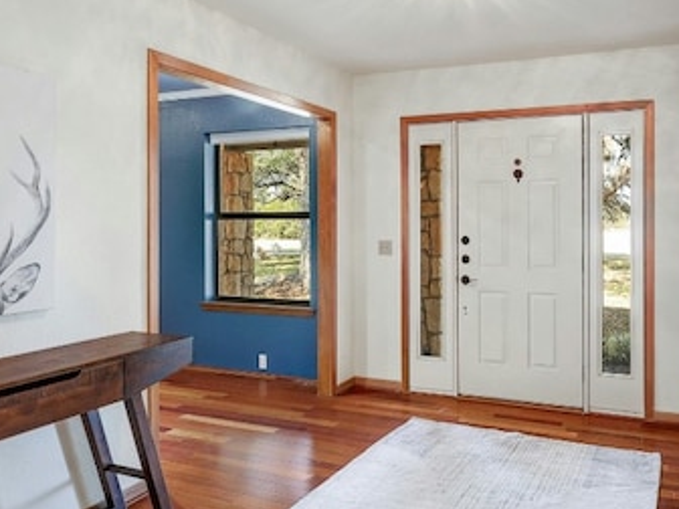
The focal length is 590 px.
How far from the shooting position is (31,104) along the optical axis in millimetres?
2507

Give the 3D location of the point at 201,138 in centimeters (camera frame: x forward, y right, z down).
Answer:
(539, -113, -99)

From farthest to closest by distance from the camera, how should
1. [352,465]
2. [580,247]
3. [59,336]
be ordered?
[580,247], [352,465], [59,336]

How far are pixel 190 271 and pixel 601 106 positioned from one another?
369 centimetres

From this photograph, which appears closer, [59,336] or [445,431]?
[59,336]

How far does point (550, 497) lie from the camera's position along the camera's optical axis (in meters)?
2.60

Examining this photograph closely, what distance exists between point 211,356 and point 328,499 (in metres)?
2.81

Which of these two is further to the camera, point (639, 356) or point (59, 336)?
point (639, 356)

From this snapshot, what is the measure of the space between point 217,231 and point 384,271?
1.72 metres

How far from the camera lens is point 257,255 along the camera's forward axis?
5.36 metres

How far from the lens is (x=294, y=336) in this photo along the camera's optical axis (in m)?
4.97

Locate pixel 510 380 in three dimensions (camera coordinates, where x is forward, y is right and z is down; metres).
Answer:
(4.04, 1.23, 0.90)

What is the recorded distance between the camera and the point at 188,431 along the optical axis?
3872mm

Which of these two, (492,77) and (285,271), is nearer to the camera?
(492,77)

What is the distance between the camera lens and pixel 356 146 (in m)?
4.60

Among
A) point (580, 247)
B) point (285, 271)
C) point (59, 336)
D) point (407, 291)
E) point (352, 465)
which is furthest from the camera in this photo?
point (285, 271)

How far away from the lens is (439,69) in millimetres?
4211

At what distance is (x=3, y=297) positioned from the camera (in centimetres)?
243

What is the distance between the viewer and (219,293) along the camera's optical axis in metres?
5.49

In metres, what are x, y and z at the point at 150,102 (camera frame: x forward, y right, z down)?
(3.00, -0.85, -0.72)

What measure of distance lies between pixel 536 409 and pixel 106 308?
2729mm

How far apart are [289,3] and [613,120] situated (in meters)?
2.12

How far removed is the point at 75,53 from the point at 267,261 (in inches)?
111
